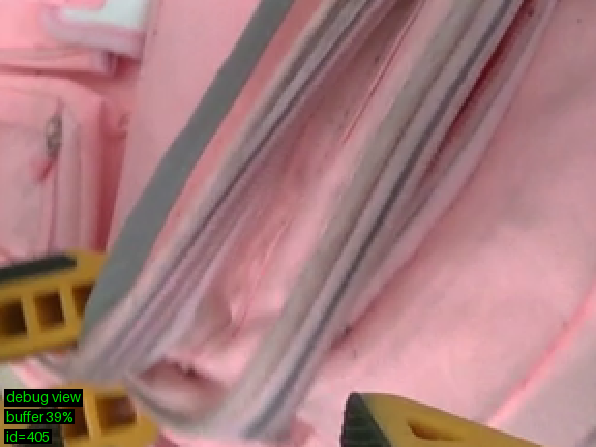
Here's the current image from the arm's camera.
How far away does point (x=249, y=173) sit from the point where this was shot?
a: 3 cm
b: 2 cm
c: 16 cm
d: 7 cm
c: 16 cm
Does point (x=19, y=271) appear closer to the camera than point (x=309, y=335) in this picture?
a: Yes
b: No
b: No
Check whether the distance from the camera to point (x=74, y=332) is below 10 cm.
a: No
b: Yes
a: No
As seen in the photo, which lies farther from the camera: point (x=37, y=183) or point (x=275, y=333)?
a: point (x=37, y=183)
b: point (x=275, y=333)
a: point (x=37, y=183)
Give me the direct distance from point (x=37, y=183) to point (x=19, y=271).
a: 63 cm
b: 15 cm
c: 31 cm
b: 15 cm
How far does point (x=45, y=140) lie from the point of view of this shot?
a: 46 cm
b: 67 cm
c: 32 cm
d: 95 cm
c: 32 cm
